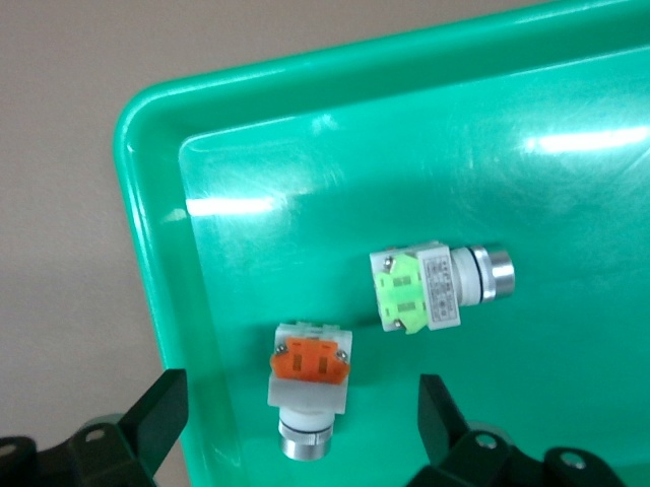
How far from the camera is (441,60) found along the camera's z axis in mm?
175

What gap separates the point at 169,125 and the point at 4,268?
125mm

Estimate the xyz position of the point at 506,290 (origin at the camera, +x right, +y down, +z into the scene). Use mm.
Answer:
(81, 20, 179)

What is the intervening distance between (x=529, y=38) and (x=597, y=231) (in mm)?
100

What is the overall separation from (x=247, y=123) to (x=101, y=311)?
13.0 cm

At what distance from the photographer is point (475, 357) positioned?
0.21 m

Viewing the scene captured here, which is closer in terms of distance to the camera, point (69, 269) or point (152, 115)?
point (152, 115)

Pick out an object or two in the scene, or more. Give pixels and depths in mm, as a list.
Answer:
- tray (437, 380): 143 mm
- orange-faced grey button (307, 380): 182 mm

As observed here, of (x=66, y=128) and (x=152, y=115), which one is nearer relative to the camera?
(x=152, y=115)

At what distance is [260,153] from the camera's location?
0.20m

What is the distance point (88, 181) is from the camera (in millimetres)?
206

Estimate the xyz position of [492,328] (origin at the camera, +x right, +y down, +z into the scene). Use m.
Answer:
(0.086, 0.042, 0.206)

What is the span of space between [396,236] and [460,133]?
0.198 ft

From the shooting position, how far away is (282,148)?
0.654 feet

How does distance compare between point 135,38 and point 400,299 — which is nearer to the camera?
point 400,299

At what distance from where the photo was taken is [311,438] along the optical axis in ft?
0.61

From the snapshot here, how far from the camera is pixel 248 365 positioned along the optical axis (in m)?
0.21

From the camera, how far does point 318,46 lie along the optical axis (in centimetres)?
19.5
